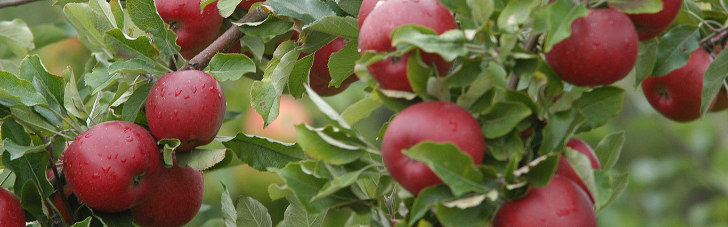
Estimate the distance between the camera and the apple with water droplets seen at (112, 165). A rough figure will do. Say it as you would aloud. Answer: Eighty-five centimetres.
Need depth of the ripe red apple seen at (431, 131) from the camera. A rough figure will do. Say it as you would aloud. Answer: Seventy-one centimetres.
When you look at this photo, can you tell me which of the two, the spot at (605, 100) or the green leaf seen at (263, 151), is positioned farther away from the camera that took it? Answer: The green leaf seen at (263, 151).
